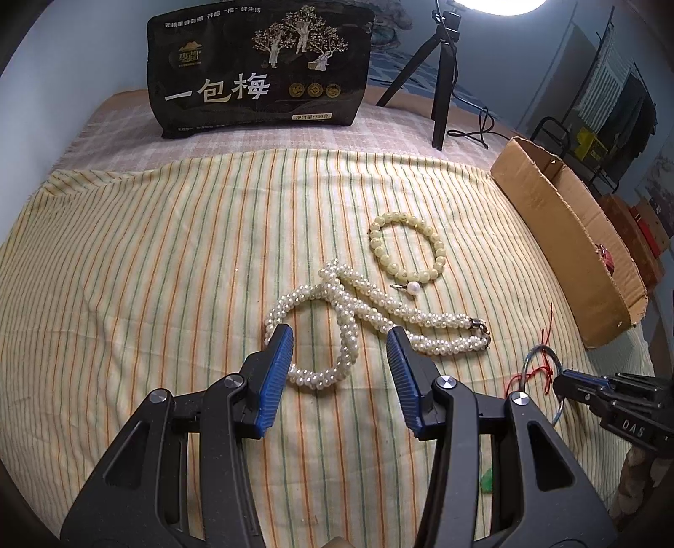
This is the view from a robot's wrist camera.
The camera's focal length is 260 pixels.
Input: What's the depth of pixel (421, 237) in this frame?
Output: 19.3 centimetres
Input: Which is at a greater distance from the camera, pixel (214, 70) or pixel (254, 116)?
Output: pixel (254, 116)
Input: the depth at pixel (382, 246)?
Output: 17.8 centimetres
Input: Need to know the nearer one: pixel (429, 340) or pixel (340, 68).
Output: pixel (429, 340)
Input: What is the depth value of pixel (195, 245)?
Output: 15.0 centimetres
